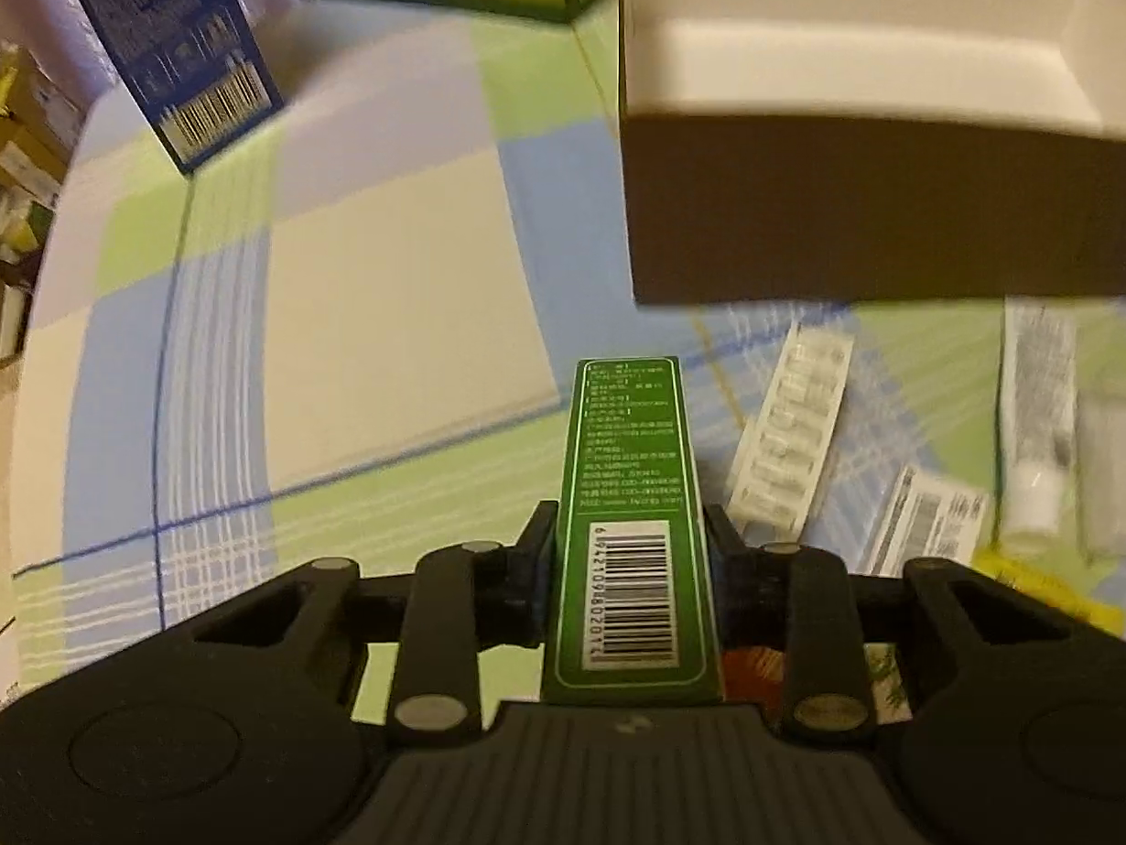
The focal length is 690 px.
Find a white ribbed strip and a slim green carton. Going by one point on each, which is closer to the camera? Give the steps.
White ribbed strip: pixel (786, 441), depth: about 25.0 cm
Slim green carton: pixel (632, 505), depth: about 12.5 cm
Depths: 12.5 < 25.0
Answer: slim green carton
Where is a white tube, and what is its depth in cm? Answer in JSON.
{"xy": [1034, 413], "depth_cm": 27.9}
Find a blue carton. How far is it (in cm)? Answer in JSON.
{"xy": [146, 0], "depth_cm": 29.4}
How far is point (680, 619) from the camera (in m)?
0.100
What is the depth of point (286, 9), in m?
0.512
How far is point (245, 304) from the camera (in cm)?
34.7
